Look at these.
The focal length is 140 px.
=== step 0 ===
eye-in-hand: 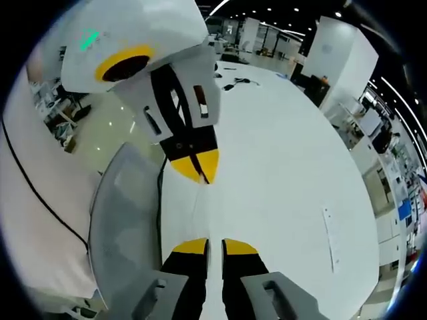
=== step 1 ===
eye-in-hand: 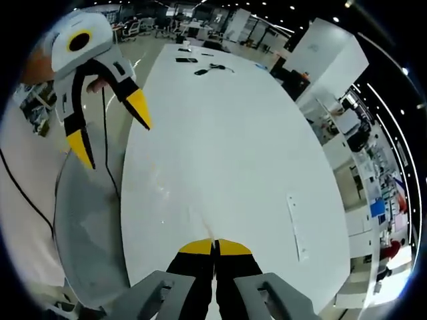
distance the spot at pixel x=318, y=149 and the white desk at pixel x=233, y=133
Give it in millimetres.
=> Approximately 695mm
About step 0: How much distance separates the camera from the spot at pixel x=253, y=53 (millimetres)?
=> Approximately 4057mm
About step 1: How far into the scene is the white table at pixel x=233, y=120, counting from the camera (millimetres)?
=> Approximately 595mm
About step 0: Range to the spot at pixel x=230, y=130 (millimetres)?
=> Approximately 567mm
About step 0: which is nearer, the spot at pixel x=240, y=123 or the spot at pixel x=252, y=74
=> The spot at pixel x=240, y=123
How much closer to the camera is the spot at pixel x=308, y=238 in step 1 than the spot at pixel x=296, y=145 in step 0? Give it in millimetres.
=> 134mm
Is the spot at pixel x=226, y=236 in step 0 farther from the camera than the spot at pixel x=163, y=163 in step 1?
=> No
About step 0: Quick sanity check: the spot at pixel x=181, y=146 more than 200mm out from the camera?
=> No
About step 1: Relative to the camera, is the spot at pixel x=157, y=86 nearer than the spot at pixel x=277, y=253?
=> No
